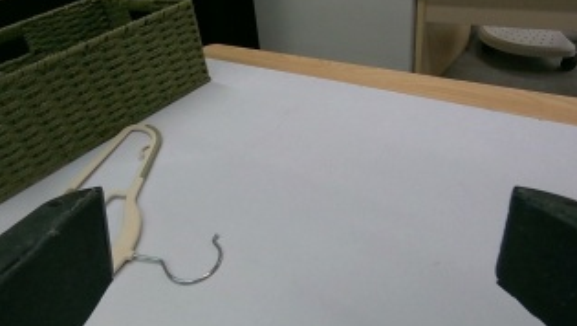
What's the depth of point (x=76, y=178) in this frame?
about 0.435 m
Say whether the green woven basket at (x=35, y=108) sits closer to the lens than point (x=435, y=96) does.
yep
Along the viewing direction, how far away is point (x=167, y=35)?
about 0.523 m
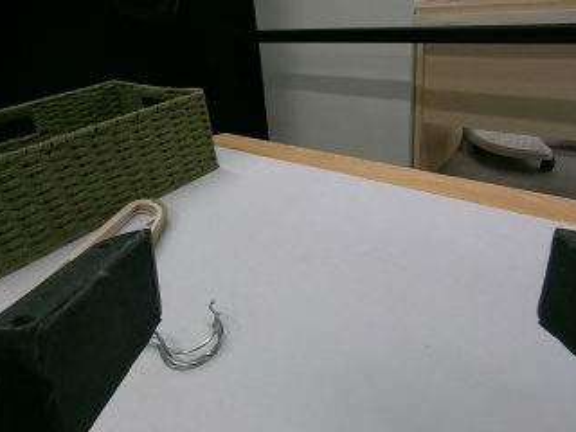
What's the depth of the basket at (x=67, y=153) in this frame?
about 0.453 m
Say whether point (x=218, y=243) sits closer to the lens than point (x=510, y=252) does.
nope
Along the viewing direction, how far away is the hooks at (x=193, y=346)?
about 0.318 m
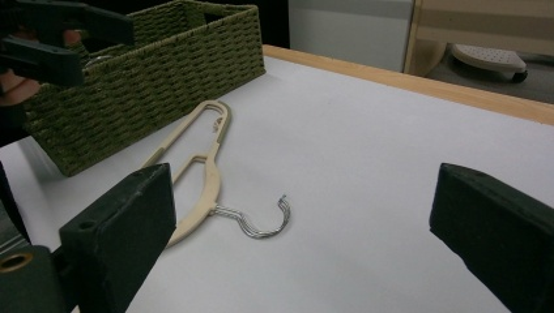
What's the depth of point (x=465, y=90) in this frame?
about 0.462 m
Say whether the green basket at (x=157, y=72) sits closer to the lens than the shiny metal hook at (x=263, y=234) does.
nope
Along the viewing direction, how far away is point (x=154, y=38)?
about 0.623 m
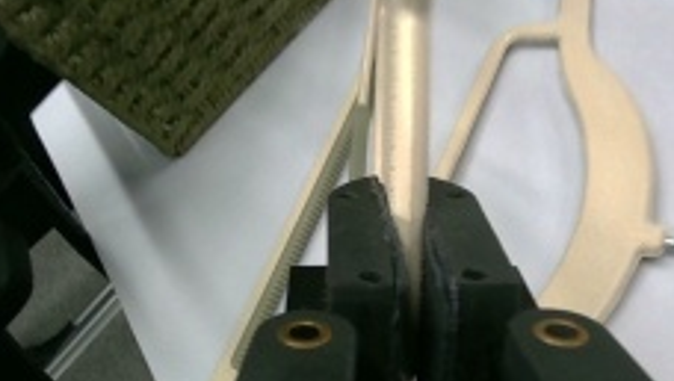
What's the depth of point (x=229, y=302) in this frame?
about 0.251 m
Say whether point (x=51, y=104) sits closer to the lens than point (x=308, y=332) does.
nope
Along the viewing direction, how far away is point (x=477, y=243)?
about 0.090 m
